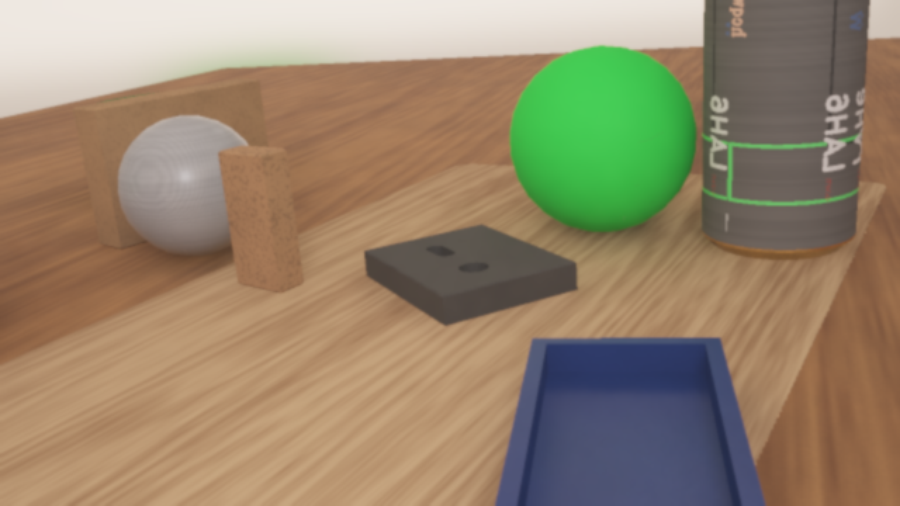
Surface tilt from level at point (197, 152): 52 deg
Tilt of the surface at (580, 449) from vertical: 90 deg
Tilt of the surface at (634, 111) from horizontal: 63 deg
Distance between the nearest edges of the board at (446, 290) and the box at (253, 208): 23 millimetres
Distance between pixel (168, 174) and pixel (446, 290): 127 millimetres
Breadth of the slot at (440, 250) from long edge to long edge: 7 millimetres
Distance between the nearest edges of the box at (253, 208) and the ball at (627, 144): 87 millimetres
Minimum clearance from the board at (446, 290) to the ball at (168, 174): 60 millimetres
